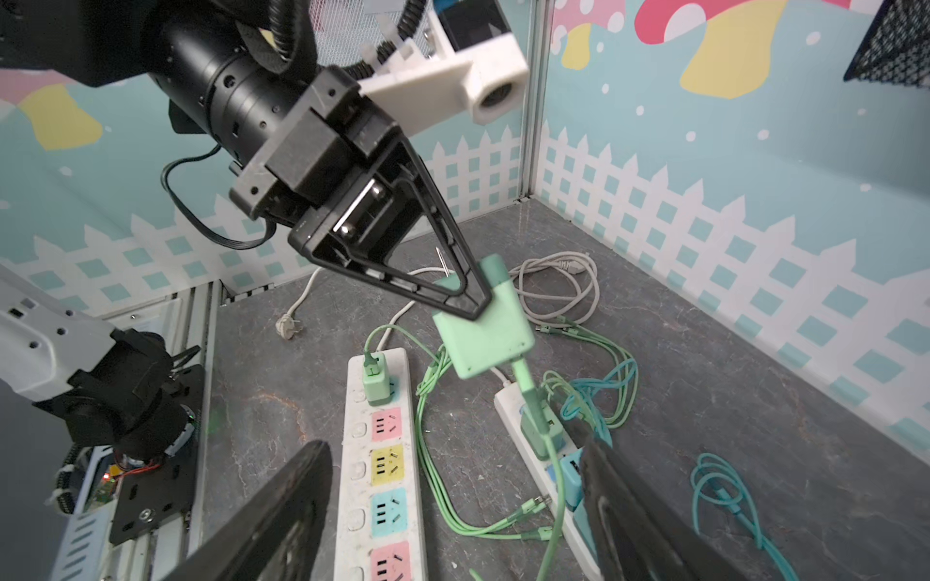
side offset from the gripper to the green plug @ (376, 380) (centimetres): left 8.8
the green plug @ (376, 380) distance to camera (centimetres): 36.7
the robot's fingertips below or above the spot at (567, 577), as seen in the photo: above
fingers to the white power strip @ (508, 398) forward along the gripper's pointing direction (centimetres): 22.8
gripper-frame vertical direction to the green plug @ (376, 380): down
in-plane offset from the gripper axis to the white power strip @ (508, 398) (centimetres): right 6.6; down 21.1
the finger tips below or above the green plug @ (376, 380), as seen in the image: below
